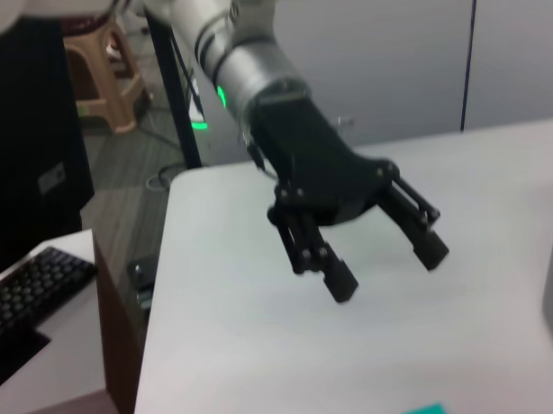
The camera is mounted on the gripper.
Work out how far the spot at (x=176, y=296) is from the camera's viewpoint. Give it in centimeters. Format: JSON
Answer: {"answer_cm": 52.4}
Need to know if the spot at (x=16, y=73) is further from the camera than the spot at (x=220, y=335). Format: JSON
Answer: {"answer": true}
The spot at (x=33, y=61) vs the spot at (x=447, y=239): how much deeper into the scene is the first (centimeters)? Format: JSON
Answer: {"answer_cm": 12.2}
What depth would a depth sensor at the camera report for the spot at (x=439, y=385) (centimeters)? Format: JSON
Answer: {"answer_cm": 41.6}
Would the spot at (x=326, y=308) be more than 82 cm from the camera in this shot? Format: JSON
Answer: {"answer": false}
Between the spot at (x=447, y=239) and the spot at (x=16, y=73), how far is it (centimeters)? Format: JSON
Answer: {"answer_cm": 52.1}
